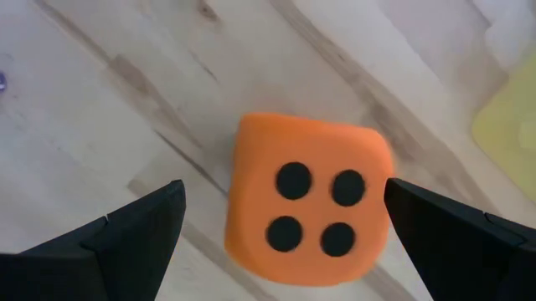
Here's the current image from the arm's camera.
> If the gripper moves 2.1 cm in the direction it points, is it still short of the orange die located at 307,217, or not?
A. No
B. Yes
A
